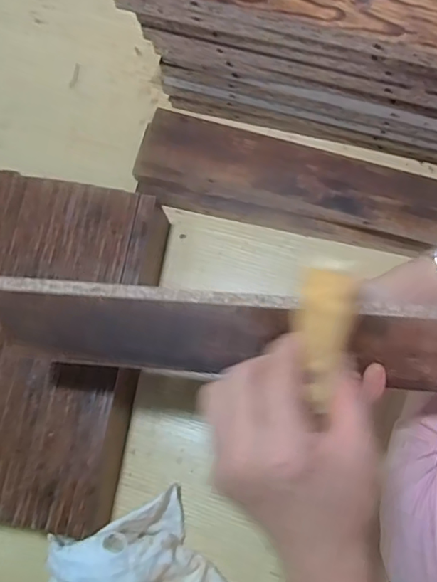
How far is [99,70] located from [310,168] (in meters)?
0.288

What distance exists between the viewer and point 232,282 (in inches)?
21.56

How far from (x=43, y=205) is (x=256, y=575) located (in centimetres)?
40.0

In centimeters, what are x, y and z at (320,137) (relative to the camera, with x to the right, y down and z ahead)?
(11.2, -16.5, 57.8)

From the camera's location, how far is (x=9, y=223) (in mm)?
529

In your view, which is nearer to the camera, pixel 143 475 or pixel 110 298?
pixel 110 298

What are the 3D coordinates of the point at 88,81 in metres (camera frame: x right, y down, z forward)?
(-0.144, -0.235, 0.640)

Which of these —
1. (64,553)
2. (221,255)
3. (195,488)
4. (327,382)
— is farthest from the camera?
(221,255)

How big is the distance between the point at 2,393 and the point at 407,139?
455 mm

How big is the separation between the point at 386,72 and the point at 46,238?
0.342 m

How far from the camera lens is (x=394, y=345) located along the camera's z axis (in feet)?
1.079

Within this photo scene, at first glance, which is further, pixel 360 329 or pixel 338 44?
pixel 338 44

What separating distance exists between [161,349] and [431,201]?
0.981 ft

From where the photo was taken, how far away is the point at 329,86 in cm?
50.3

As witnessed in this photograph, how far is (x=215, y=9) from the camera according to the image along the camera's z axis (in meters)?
0.470

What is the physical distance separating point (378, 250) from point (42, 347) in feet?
1.092

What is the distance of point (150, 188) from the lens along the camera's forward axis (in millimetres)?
578

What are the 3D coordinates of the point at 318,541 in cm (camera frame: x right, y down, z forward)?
(5.3, 13.5, 26.7)

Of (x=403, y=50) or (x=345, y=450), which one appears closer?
(x=345, y=450)

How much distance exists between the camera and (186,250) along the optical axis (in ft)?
1.858

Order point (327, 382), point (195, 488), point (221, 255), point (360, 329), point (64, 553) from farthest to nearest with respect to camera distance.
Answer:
point (221, 255) > point (195, 488) > point (64, 553) > point (360, 329) > point (327, 382)

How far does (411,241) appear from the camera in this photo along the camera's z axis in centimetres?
51.0

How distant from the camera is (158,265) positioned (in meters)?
0.555
